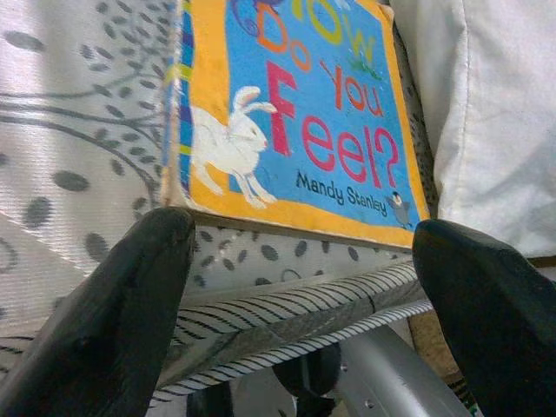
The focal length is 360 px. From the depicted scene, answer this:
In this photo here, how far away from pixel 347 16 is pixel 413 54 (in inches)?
2.58

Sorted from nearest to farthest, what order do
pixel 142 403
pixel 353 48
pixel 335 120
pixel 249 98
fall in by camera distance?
pixel 142 403
pixel 249 98
pixel 335 120
pixel 353 48

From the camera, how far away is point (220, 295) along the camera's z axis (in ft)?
0.38

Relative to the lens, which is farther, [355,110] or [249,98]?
[355,110]

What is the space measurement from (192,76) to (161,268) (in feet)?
0.25

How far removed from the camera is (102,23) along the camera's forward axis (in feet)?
0.38

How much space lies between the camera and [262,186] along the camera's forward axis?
127mm

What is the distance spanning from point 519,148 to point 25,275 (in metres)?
0.22

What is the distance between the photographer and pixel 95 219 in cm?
9.8

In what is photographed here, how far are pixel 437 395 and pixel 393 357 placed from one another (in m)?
0.04

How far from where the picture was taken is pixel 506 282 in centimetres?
6.5

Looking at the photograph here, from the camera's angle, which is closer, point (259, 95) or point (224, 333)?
point (224, 333)

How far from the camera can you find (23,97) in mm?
96

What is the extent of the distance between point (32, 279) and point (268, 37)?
0.411 feet

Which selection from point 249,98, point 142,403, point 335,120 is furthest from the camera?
point 335,120

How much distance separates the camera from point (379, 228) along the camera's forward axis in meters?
0.17

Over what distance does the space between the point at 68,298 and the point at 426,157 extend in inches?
9.01

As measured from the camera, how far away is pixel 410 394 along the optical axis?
0.968 ft

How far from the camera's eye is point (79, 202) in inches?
3.82

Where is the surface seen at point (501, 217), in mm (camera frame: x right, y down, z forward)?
(124, 6, 197)

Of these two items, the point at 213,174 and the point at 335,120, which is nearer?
the point at 213,174

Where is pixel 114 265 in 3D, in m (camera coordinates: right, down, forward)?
(-0.032, 0.011, 0.067)

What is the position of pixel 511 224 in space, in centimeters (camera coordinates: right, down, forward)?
(13.0, 1.0, 19.7)
